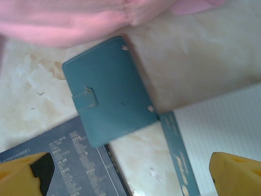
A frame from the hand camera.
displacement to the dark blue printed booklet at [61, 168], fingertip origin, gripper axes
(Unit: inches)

left by 3.2; down by 3.1; forward by 2.5

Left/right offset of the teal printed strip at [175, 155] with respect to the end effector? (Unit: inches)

right by 1.8

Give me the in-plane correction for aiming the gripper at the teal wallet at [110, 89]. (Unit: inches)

left by 0.9; up by 0.3

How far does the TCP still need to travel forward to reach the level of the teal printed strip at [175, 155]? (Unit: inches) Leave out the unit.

2.2

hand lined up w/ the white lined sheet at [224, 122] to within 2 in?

no

